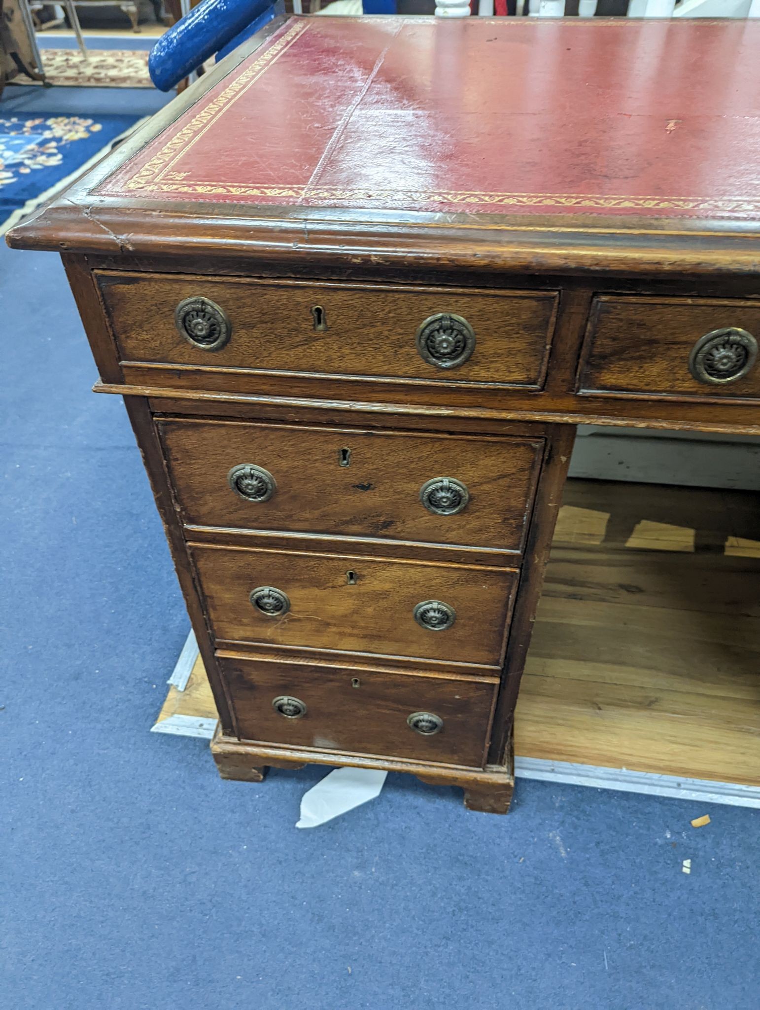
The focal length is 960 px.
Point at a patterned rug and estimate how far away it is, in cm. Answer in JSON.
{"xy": [95, 69], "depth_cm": 341.7}
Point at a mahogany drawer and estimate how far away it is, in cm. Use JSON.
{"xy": [333, 327], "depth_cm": 70.2}
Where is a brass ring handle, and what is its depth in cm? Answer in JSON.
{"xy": [723, 355], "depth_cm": 67.6}
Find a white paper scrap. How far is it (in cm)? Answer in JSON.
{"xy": [339, 794], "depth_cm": 110.2}
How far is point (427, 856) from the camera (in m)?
1.052
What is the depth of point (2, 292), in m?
2.073
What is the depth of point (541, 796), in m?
1.105
